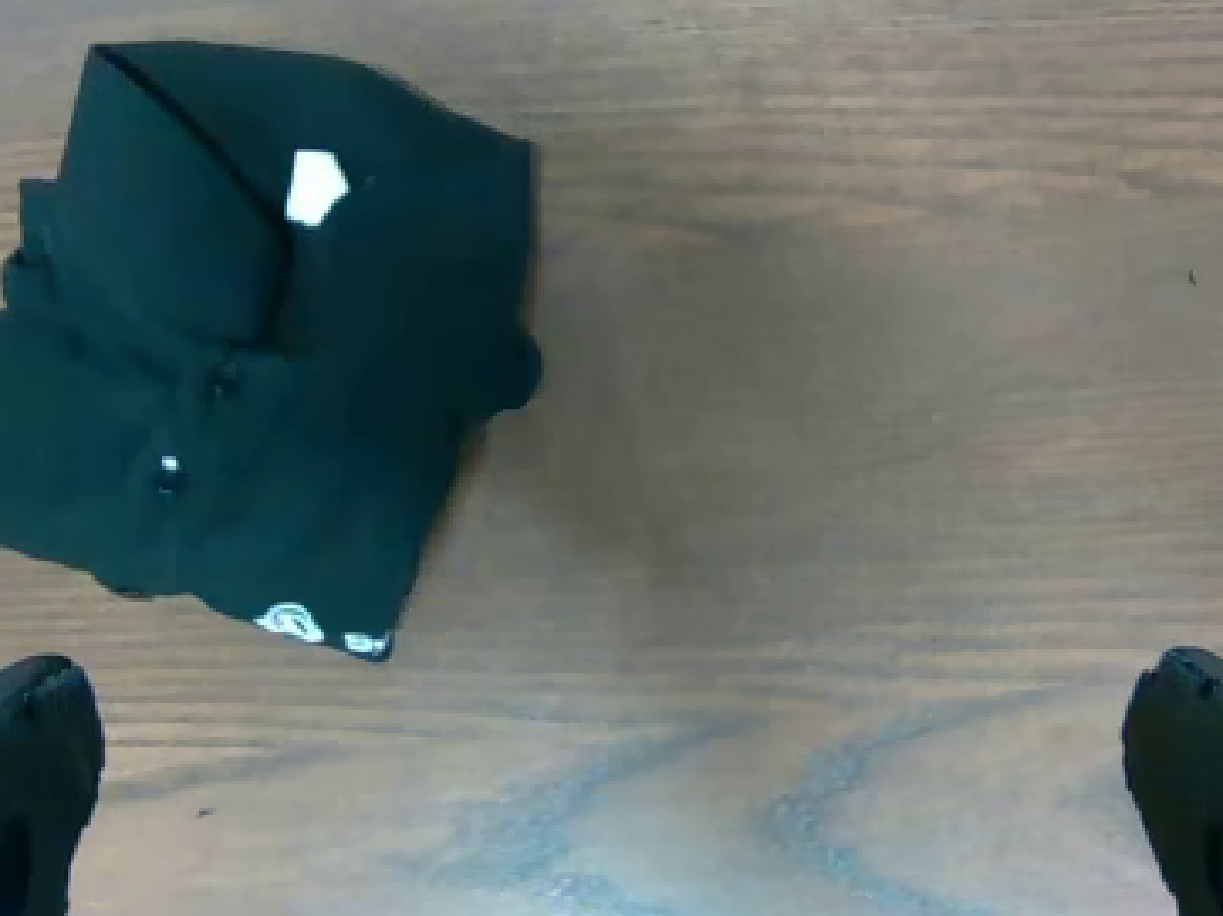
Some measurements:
Question: Does the cloth measure less than 40 centimetres from side to side?
Answer: yes

Question: From where this photo was taken, how far away is the cloth in cm? Reply in plain English.
Answer: The photo places the cloth at a depth of 37.1 centimetres.

